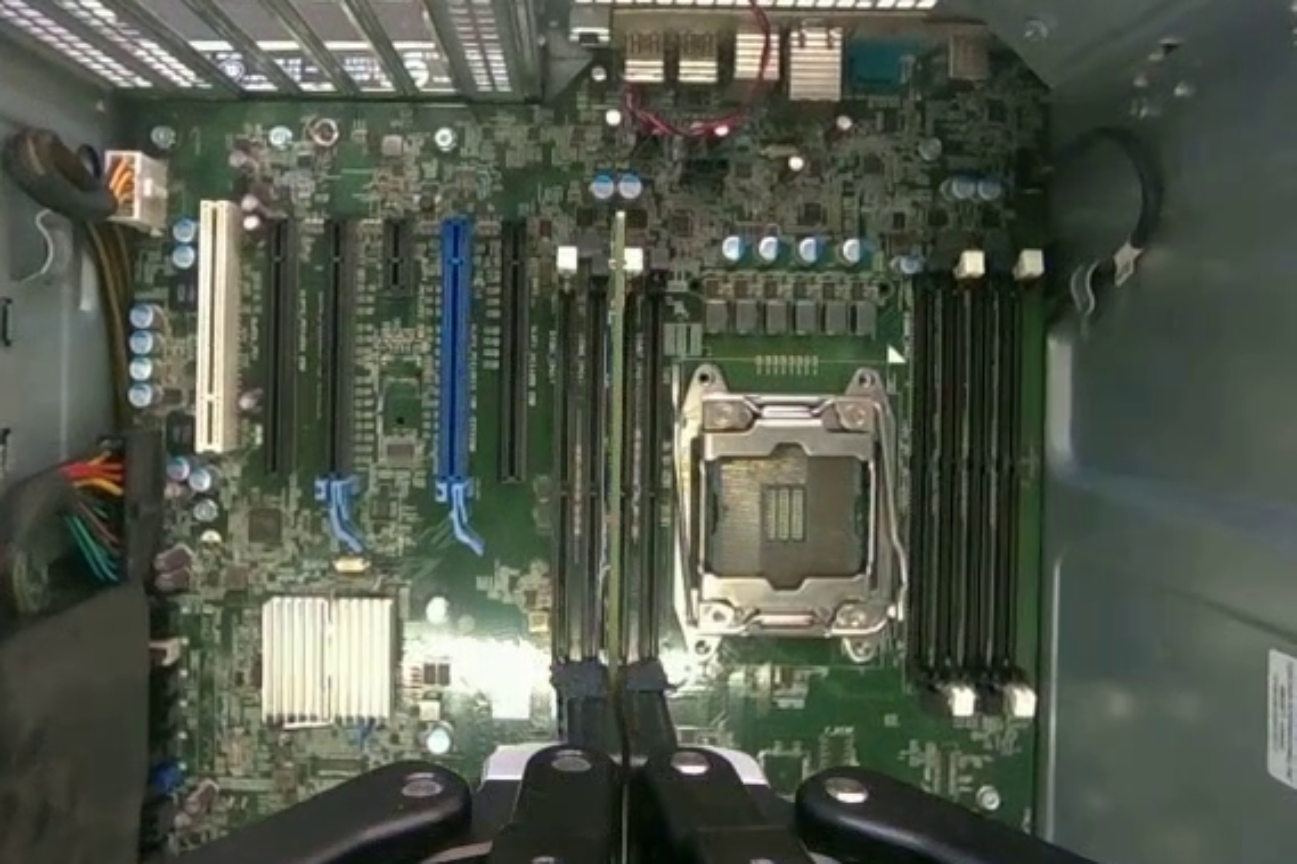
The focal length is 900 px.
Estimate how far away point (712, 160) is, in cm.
30.8
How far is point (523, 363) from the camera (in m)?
0.314
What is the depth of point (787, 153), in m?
0.315
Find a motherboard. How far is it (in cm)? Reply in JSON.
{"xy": [525, 390], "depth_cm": 31.4}
